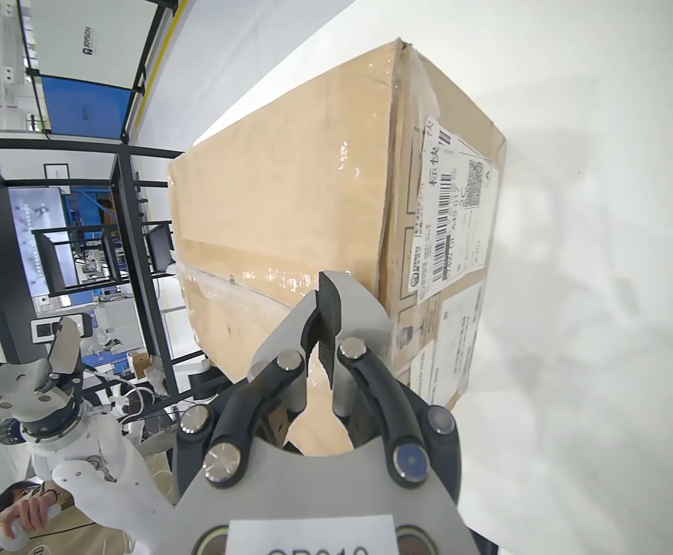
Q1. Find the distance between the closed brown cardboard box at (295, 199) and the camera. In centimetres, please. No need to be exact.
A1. 15 centimetres from the camera.

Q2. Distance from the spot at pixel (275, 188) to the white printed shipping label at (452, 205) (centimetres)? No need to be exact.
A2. About 11 centimetres apart.

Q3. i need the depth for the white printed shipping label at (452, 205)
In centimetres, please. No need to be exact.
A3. About 15 centimetres.

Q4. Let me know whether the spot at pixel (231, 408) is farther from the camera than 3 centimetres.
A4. yes

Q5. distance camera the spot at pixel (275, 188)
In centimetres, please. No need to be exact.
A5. Depth: 15 centimetres.

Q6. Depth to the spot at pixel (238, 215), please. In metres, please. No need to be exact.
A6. Maybe 0.20 metres.

